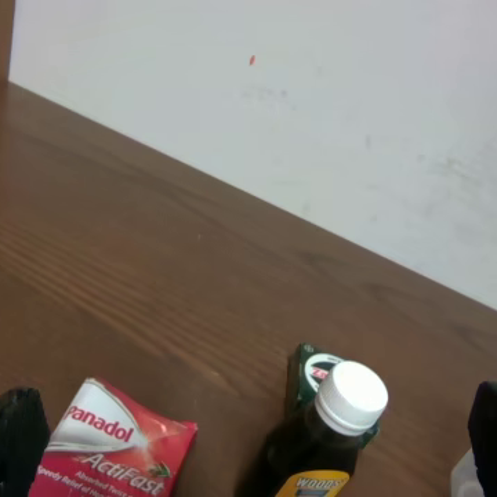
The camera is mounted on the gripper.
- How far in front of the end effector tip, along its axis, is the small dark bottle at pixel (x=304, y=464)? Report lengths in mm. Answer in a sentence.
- Looking down the gripper's axis, the fingertips are behind the small dark bottle at pixel (x=304, y=464) by 78 mm.
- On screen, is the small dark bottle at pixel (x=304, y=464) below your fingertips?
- Yes.
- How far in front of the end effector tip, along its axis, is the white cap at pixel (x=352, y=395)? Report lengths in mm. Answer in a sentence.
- Looking down the gripper's axis, the fingertips are behind the white cap at pixel (x=352, y=395) by 83 mm.
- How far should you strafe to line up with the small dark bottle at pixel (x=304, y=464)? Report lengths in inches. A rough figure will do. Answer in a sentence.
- To be in line with the small dark bottle at pixel (x=304, y=464), the fingertips should slide 1 in to the right.
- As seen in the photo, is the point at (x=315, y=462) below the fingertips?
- Yes.
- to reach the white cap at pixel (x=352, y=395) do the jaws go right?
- yes
